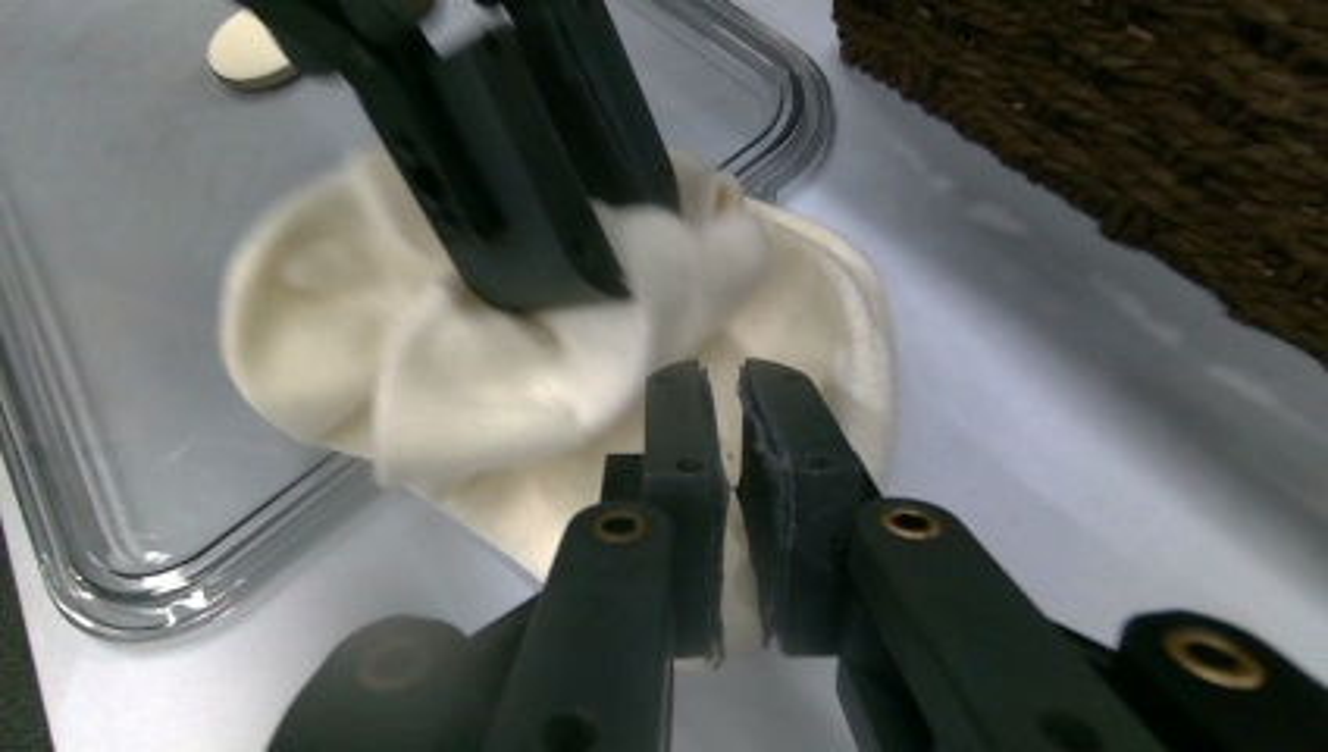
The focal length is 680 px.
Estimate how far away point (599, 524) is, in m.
0.062
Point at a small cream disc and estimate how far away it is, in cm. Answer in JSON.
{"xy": [245, 57], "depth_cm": 20.1}
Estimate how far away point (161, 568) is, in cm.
13.6
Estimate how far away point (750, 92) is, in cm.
17.2
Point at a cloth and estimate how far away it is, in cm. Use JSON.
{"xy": [480, 399], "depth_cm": 9.0}
